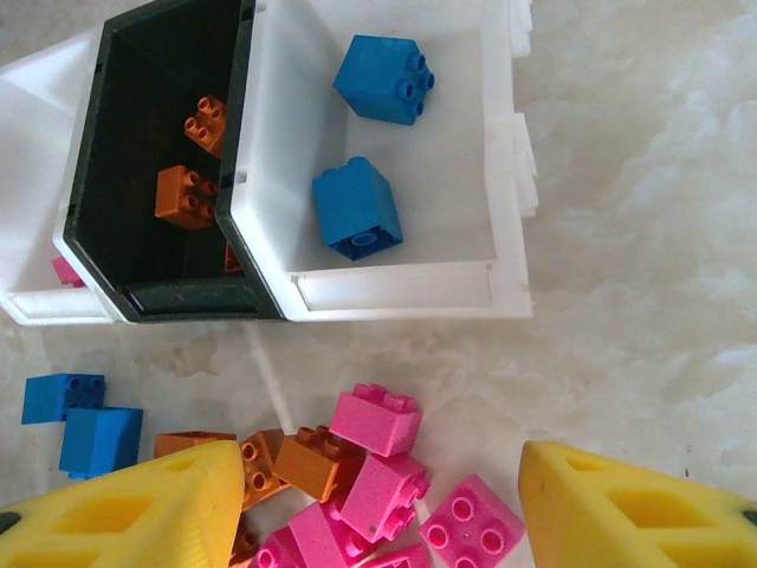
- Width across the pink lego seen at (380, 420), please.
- Somewhere near 2.7 centimetres.
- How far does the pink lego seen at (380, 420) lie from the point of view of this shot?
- 20.6 centimetres.
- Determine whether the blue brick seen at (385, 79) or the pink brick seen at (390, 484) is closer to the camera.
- Should be the pink brick.
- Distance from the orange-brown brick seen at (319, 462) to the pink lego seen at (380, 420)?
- Best guess: 3.6 centimetres.
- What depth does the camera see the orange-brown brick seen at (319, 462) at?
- About 21.4 centimetres from the camera.
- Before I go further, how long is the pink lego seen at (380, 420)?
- 4.1 centimetres or so.
